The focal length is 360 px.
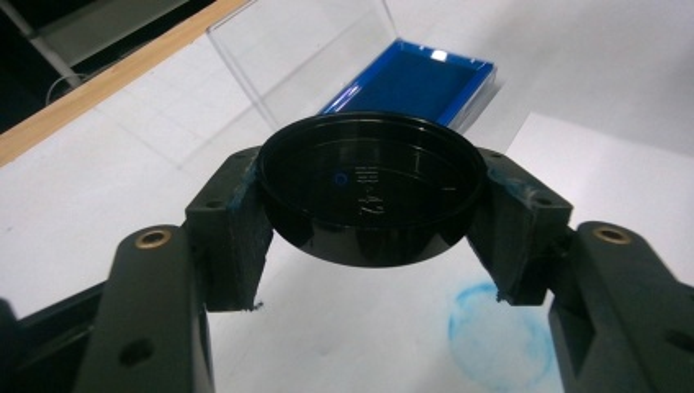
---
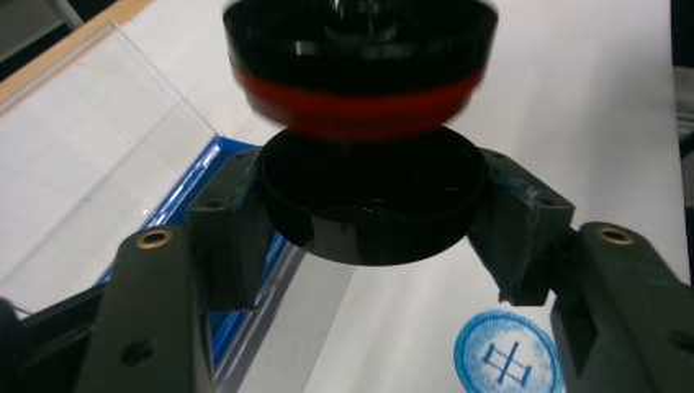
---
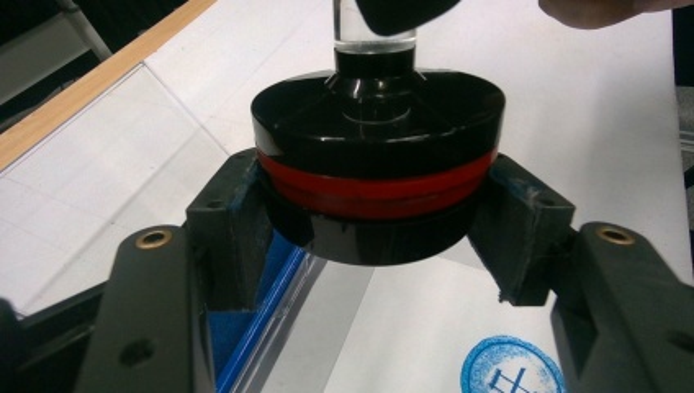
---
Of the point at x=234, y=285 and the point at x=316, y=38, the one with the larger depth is the point at x=316, y=38.
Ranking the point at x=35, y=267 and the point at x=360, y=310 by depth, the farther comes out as the point at x=35, y=267.
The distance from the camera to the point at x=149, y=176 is 283 mm.
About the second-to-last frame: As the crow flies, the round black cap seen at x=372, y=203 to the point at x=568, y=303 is 52 mm.
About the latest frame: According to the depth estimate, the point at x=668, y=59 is 282 mm from the camera.
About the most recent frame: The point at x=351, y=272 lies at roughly 207 mm from the camera.
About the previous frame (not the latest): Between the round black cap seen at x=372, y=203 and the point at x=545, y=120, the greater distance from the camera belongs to the point at x=545, y=120.
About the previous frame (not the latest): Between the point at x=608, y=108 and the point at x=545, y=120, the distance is 43 mm.
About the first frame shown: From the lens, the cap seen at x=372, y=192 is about 95 mm away.
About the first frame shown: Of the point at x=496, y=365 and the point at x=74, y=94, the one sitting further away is the point at x=74, y=94.
